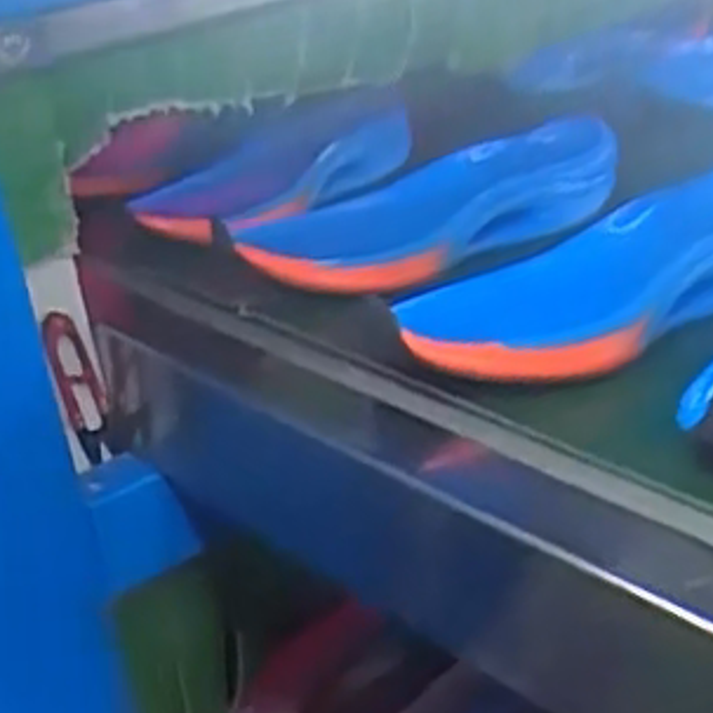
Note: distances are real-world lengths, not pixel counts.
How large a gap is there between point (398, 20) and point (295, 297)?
0.614 feet

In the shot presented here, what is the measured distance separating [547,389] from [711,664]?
25.9cm

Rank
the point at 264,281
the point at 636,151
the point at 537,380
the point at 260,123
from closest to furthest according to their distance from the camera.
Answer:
the point at 537,380 < the point at 264,281 < the point at 260,123 < the point at 636,151

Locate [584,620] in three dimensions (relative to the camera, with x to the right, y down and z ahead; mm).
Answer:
(127, 147, 729)

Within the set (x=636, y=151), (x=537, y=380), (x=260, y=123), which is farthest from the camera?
(x=636, y=151)

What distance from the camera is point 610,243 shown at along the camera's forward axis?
2.066 feet

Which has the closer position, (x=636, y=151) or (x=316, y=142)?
(x=316, y=142)

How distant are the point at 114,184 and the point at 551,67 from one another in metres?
0.341

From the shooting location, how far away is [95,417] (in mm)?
717

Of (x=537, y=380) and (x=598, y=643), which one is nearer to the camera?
(x=537, y=380)

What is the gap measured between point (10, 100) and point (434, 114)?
0.958 feet

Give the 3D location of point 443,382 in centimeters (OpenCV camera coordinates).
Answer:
(3.8, 1.1, 57.8)

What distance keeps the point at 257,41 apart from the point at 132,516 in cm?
26.4

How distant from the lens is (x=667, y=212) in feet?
2.091

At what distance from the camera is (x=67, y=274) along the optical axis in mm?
671

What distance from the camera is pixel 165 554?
0.721 metres

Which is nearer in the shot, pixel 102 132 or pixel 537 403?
pixel 537 403

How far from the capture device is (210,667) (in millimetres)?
821

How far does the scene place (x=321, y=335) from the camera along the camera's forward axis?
65.1 centimetres

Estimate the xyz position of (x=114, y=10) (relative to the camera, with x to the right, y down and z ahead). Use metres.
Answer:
(-0.119, -0.171, 0.658)

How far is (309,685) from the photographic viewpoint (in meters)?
0.983

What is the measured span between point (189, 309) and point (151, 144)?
0.134m

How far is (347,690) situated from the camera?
990 millimetres
